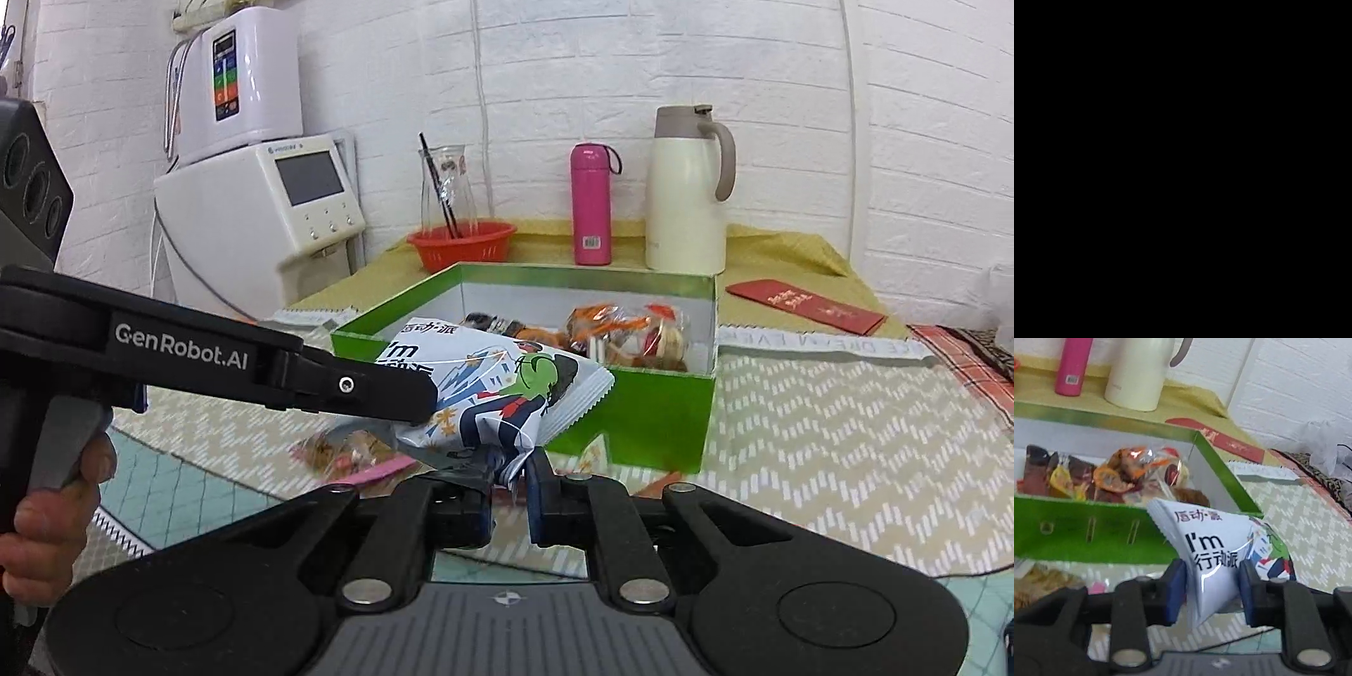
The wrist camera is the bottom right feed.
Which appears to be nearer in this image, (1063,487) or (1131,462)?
(1063,487)

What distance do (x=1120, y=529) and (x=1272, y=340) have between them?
806 millimetres

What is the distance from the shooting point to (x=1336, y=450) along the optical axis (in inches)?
38.99

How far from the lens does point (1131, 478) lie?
0.363 m

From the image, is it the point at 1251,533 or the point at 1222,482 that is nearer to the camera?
the point at 1251,533

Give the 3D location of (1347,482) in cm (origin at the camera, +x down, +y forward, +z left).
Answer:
(-7.4, 91.5, -52.7)

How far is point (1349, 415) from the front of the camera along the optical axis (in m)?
1.118

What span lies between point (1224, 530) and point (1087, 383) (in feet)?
2.177

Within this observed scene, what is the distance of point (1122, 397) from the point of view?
66.4 cm

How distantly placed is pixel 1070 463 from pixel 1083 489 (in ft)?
0.197

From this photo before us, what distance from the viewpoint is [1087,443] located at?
0.422m

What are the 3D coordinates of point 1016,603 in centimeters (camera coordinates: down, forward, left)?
(6.9, 19.4, 12.1)

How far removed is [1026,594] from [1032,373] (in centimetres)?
61.8

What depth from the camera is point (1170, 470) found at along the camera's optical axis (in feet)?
1.317

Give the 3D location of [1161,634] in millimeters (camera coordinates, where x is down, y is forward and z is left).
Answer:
(103, 240, 20)

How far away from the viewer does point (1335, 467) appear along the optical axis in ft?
3.217

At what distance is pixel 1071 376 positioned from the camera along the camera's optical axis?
2.022ft

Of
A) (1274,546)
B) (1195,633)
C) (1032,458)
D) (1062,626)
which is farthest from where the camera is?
(1032,458)

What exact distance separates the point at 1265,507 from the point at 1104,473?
25.6cm

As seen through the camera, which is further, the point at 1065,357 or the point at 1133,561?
the point at 1065,357

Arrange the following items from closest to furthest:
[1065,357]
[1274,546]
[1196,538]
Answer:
[1196,538], [1274,546], [1065,357]

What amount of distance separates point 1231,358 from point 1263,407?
21.1 cm

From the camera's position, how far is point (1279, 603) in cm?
9.6
